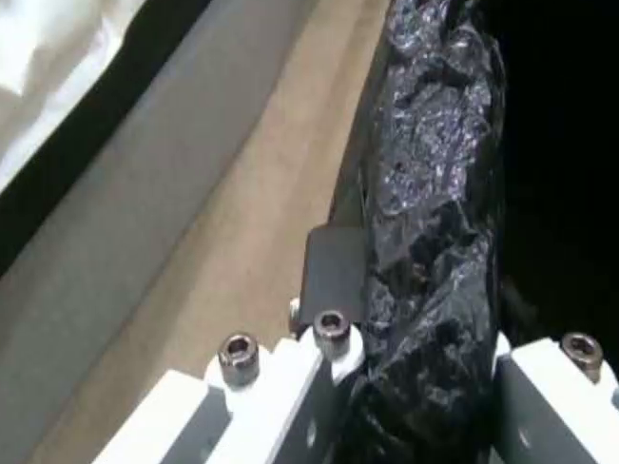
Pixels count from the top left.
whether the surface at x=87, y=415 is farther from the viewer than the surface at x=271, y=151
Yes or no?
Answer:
no
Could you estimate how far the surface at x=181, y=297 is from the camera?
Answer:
roughly 687 millimeters
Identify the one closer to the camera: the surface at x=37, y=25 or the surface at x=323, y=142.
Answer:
the surface at x=37, y=25
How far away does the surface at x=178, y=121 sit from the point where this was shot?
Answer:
roughly 711 millimeters
